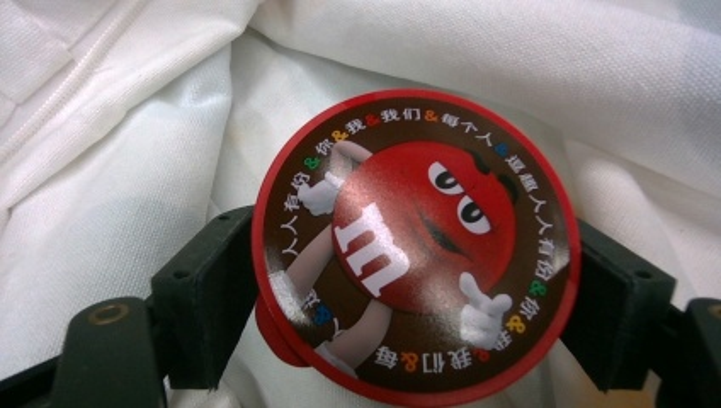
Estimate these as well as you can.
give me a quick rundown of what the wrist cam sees A round container with a red rim sits between two black gripper fingers, seen from above. Its lid shows a red M&M's character on a brown background with Chinese text around the edge. Crumpled white fabric fills most of the background.
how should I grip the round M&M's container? By opposite sides, with gentle pressure
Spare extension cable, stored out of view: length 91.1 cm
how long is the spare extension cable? 91.1 cm
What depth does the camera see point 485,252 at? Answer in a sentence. I'd say 6.7 centimetres.
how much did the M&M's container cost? Can't tell, there's no price visible in the photo.
